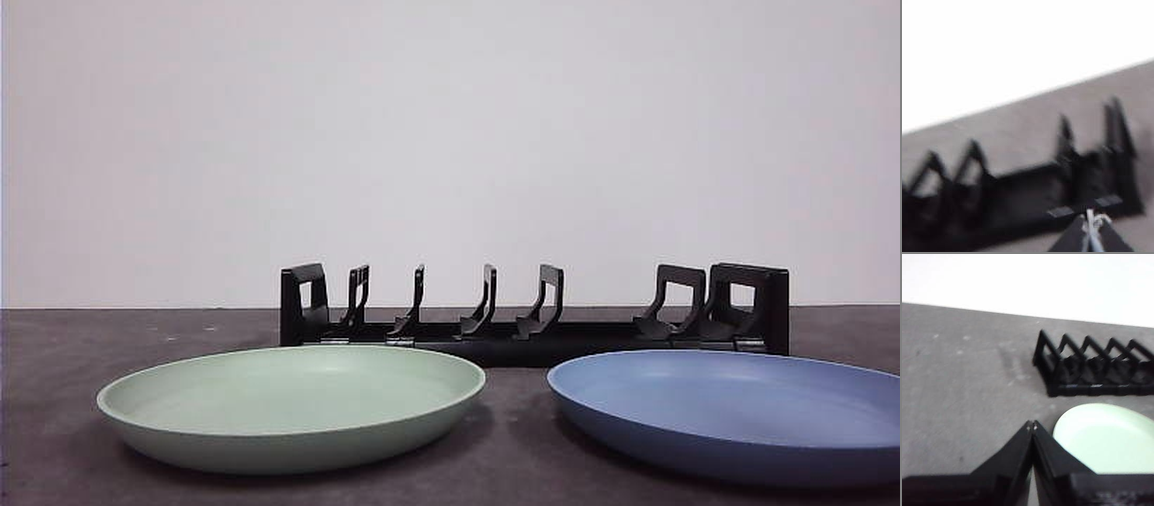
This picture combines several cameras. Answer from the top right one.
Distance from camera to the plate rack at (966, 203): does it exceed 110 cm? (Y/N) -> N
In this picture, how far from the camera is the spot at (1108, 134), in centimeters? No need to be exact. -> ~40 cm
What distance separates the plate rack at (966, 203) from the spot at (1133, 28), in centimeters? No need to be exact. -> ~43 cm
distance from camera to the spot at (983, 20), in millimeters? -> ~753 mm
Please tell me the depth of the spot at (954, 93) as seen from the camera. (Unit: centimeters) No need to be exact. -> ~82 cm
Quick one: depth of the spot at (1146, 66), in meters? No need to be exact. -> ~0.74 m
